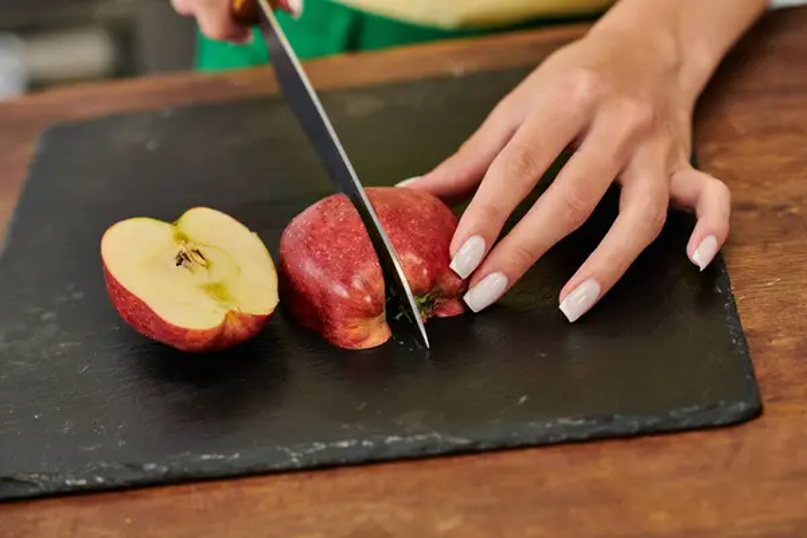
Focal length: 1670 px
The apple slice located at x=190, y=279 measures 0.08 m across.
